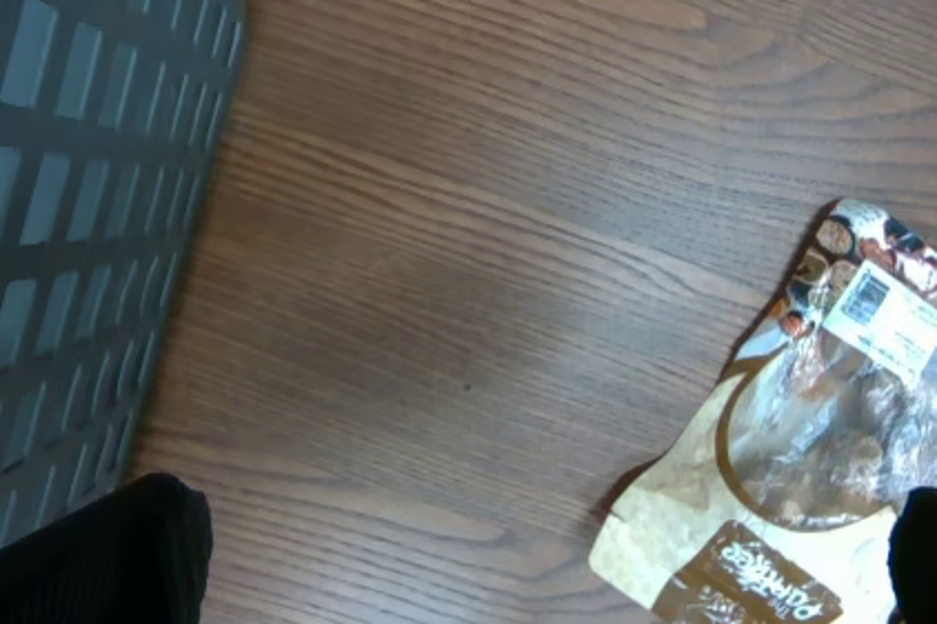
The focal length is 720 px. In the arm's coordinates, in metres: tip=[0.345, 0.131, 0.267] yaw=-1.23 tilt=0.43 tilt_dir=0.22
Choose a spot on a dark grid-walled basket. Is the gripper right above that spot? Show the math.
Dark grid-walled basket: at (41, 32)
Spot straight below the gripper: (511, 313)
Error right in the picture: about -0.123 m
Error up in the picture: about 0.089 m
Picture right, in the arm's axes = (cos(yaw), sin(yaw)) = (cos(-1.23), sin(-1.23)) = (0.334, -0.942)
Picture up, in the arm's axes = (-sin(yaw), cos(yaw)) = (0.942, 0.334)
Move = error right * picture right + error up * picture up = -0.123 * (0.334, -0.942) + 0.089 * (0.942, 0.334) = (0.043, 0.146) m
Goal = tip + move = (0.345, 0.131) + (0.043, 0.146) = (0.388, 0.277) m
Length of the move = sqrt(0.043^2 + 0.146^2) = 0.152 m
Lined up (within 0.02 m)? 0.152 >= 0.02, so no
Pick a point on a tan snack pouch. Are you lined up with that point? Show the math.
Tan snack pouch: at (893, 387)
Spot straight below the gripper: (511, 313)
Error right in the picture: about 0.184 m
Error up in the picture: about -0.030 m
Picture right, in the arm's axes = (cos(yaw), sin(yaw)) = (cos(-1.23), sin(-1.23)) = (0.334, -0.942)
Picture up, in the arm's axes = (-sin(yaw), cos(yaw)) = (0.942, 0.334)
Move = error right * picture right + error up * picture up = 0.184 * (0.334, -0.942) + (-0.030) * (0.942, 0.334) = (0.033, -0.183) m
Goal = tip + move = (0.345, 0.131) + (0.033, -0.183) = (0.378, -0.052) m
Length of the move = sqrt(0.033^2 + (-0.183)^2) = 0.186 m
Lined up (within 0.02 m)? 0.186 >= 0.02, so no
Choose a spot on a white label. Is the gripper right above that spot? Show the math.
White label: at (884, 320)
Spot straight below the gripper: (511, 313)
Error right in the picture: about 0.180 m
Error up in the picture: about 0.002 m
Picture right, in the arm's axes = (cos(yaw), sin(yaw)) = (cos(-1.23), sin(-1.23)) = (0.334, -0.942)
Picture up, in the arm's axes = (-sin(yaw), cos(yaw)) = (0.942, 0.334)
Move = error right * picture right + error up * picture up = 0.180 * (0.334, -0.942) + 0.002 * (0.942, 0.334) = (0.062, -0.169) m
Goal = tip + move = (0.345, 0.131) + (0.062, -0.169) = (0.407, -0.038) m
Length of the move = sqrt(0.062^2 + (-0.169)^2) = 0.180 m
Lined up (within 0.02 m)? 0.180 >= 0.02, so no
